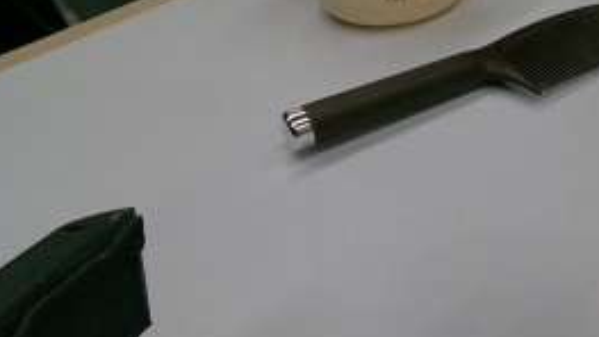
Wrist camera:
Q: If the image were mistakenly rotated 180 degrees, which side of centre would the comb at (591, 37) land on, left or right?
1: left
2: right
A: 1
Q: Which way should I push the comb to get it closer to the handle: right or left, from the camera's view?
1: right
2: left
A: 2
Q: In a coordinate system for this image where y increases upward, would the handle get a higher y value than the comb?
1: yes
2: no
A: 2
